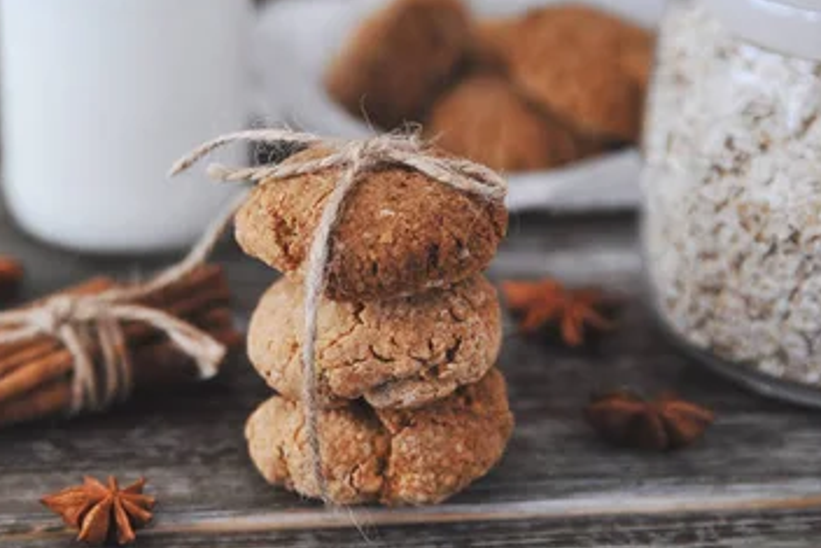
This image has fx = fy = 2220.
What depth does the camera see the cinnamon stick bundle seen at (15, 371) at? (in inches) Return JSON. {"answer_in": 18.2}
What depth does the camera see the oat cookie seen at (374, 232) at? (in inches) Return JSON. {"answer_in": 15.9}
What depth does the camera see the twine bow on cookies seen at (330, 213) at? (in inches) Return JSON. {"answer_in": 15.8}
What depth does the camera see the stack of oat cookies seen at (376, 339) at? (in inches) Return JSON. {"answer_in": 16.3}
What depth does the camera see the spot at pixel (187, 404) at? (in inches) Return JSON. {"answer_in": 18.7}
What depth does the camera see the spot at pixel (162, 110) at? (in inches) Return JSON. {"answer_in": 20.6}
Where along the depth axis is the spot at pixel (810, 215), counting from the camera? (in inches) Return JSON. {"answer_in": 17.4}
